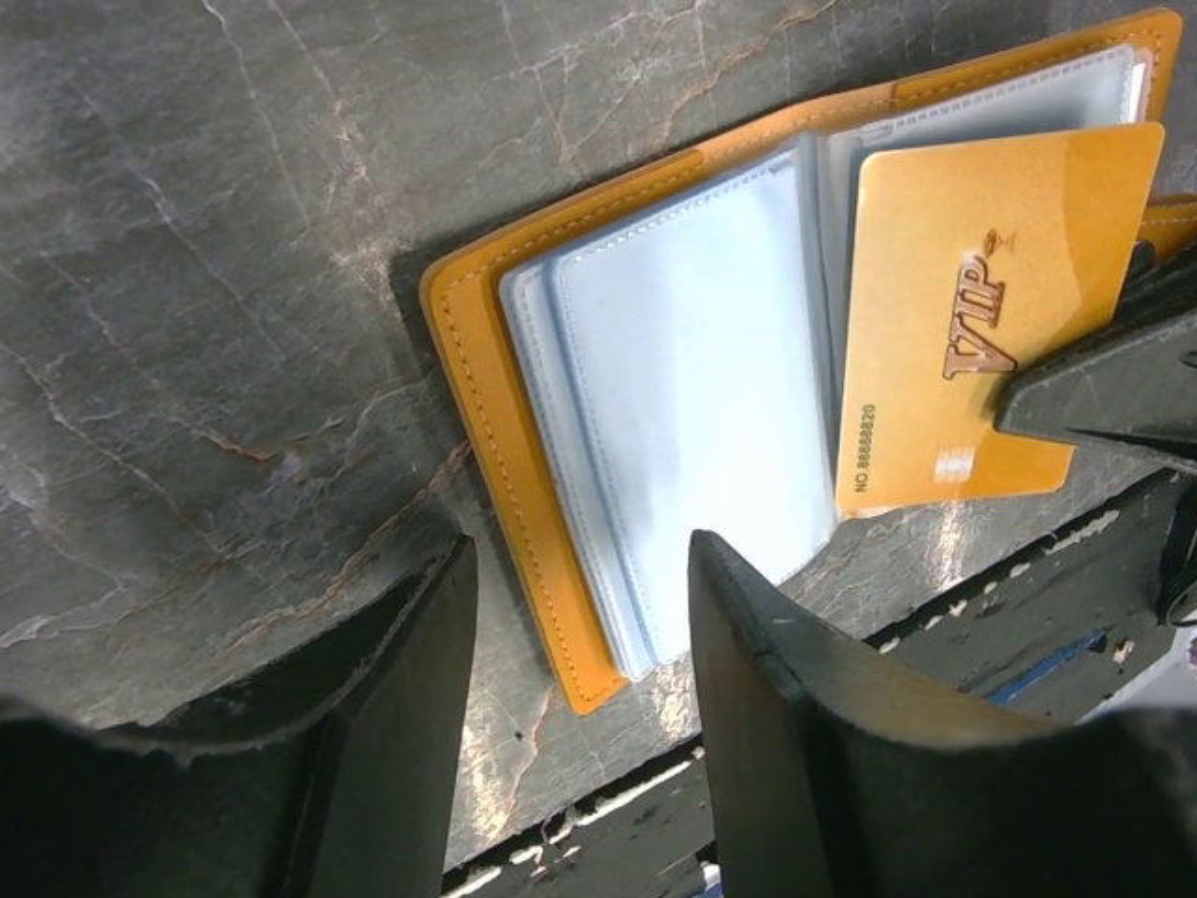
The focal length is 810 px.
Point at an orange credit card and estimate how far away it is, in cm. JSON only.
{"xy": [997, 219], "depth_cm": 15.3}
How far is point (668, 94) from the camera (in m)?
0.14
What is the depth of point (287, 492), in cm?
13.0
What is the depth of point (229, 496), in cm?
12.5
